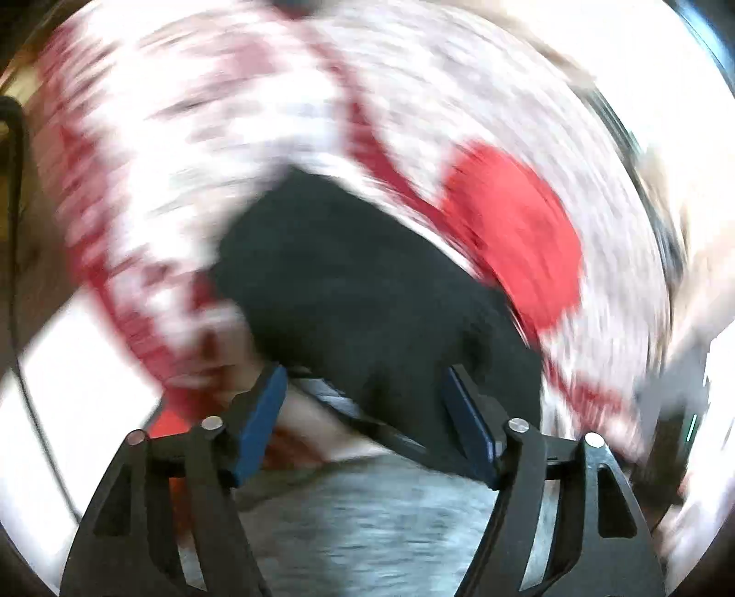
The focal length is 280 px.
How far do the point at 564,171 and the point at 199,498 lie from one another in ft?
2.686

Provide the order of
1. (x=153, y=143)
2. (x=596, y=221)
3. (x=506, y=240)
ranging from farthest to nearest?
(x=596, y=221), (x=506, y=240), (x=153, y=143)

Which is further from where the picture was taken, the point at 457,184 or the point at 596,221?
the point at 596,221

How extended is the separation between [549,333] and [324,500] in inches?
22.88

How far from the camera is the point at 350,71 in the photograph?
36.3cm

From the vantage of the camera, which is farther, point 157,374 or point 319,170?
point 319,170

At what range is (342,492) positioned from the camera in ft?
0.504

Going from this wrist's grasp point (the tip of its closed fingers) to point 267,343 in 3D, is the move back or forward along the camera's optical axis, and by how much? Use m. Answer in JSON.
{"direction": "forward", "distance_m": 0.039}

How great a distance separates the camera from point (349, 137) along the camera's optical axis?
1.162ft

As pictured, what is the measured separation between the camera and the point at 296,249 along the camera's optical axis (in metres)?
0.182

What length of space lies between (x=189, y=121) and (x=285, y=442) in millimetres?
250

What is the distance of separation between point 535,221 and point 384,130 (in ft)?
1.155

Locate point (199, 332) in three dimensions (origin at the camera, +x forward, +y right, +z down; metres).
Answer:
(0.161, -0.107, 0.021)

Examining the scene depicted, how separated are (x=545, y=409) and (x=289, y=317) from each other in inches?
15.54

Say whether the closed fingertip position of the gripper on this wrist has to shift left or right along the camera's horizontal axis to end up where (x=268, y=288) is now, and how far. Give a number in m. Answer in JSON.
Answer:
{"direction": "left", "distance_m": 0.059}

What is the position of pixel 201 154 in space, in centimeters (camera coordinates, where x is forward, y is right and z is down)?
(17.0, -12.4, -11.2)

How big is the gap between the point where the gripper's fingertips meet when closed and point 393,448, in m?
0.095

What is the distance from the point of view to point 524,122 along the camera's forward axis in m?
0.510

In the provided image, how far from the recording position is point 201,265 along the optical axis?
0.544ft

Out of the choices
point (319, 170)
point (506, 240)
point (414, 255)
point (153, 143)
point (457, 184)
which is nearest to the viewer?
point (153, 143)

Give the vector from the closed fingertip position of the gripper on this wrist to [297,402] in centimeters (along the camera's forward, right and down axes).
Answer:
(4.6, -4.4, 3.3)

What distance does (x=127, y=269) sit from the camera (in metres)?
0.140

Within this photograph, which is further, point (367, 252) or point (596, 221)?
point (596, 221)

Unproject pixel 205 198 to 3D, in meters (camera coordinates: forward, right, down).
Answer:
(0.181, -0.120, -0.077)

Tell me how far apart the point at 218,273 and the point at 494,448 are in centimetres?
16.9

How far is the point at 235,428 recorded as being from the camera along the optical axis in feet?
0.235

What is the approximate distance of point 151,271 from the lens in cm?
14.9
